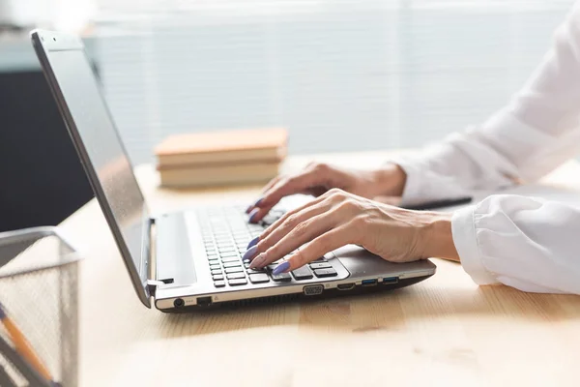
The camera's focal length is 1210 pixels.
- How far is the shirt cuff at (470, 246) from me, looking through this camera in inches?
- 40 inches.
- What is the Euclidean distance between the book at (223, 147) and the shirt cuff at (470, 246) in inches?
- 24 inches.
- Please estimate how far the silver laptop lid at (99, 148) lies from the laptop keyboard at (234, 246). (in inches)
- 6 inches.
